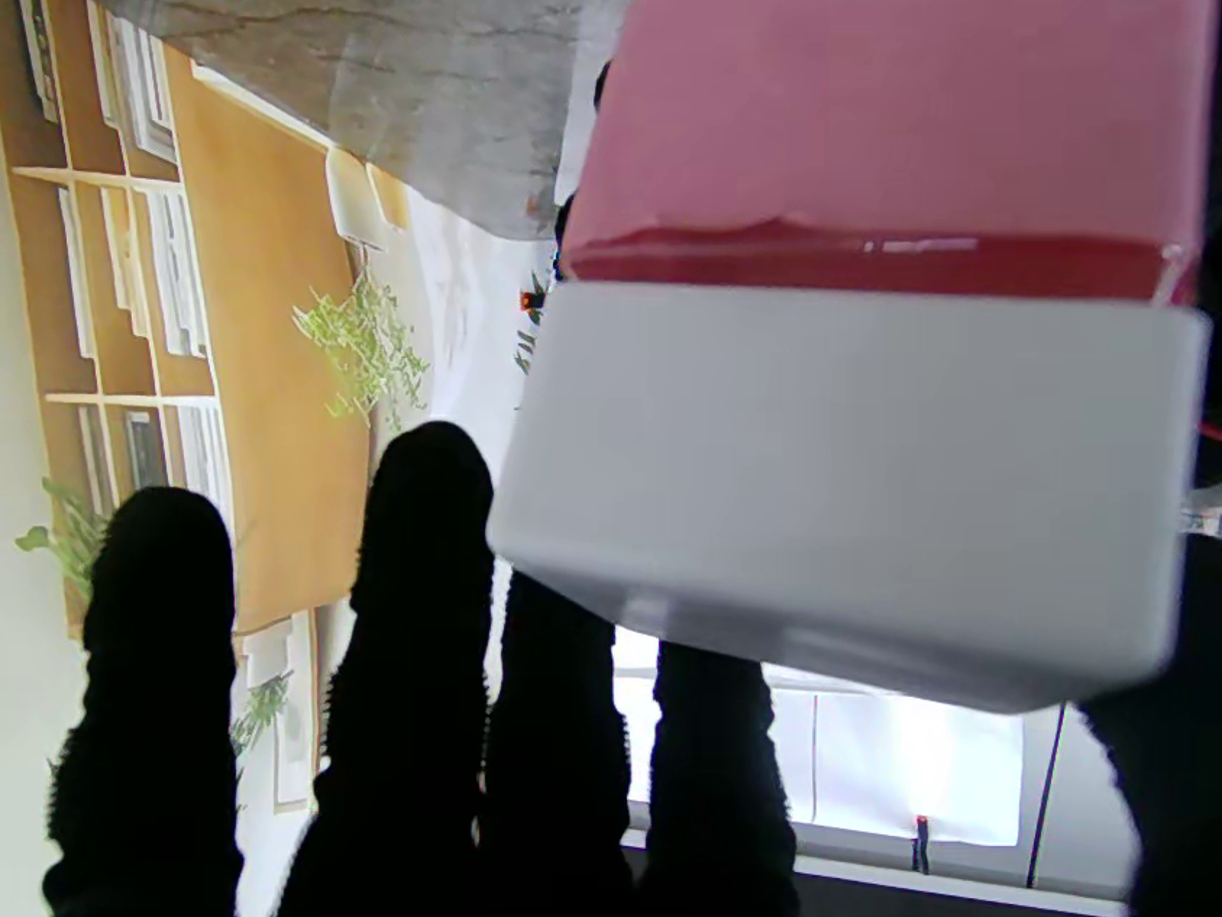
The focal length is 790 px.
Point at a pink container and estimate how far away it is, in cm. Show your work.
Location: (899, 113)
Opposite edges: (595, 126), (1203, 142)
Span in pixels = √((1203 − 595)² + (142 − 126)²) = 608 px
Actual span ≈ 5.7 cm
Depth = focal length × actual span / span in pixels = 790 × 5.7 / 608 = 7.4 cm
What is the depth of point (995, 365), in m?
0.071
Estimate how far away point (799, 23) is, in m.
0.083
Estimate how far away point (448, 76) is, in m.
0.491
